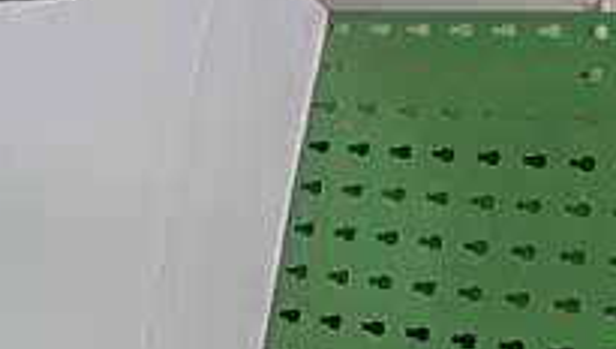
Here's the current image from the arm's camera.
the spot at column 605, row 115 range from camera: 26.0 in
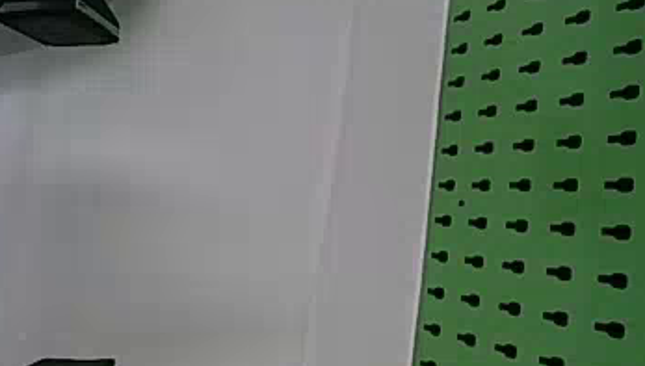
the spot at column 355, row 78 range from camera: 18.4 in
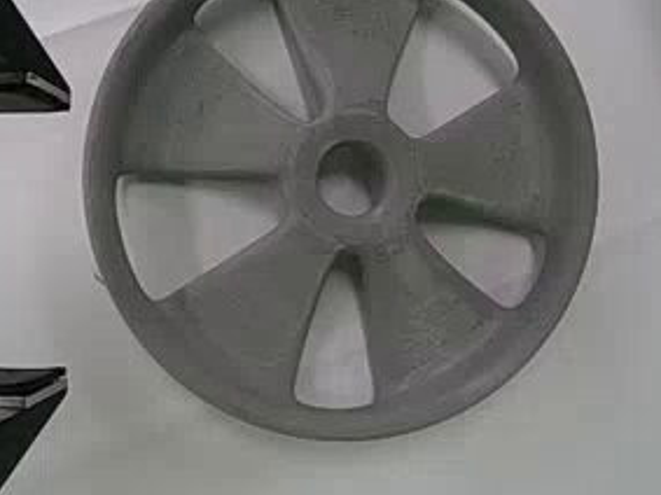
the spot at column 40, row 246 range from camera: 11.5 in
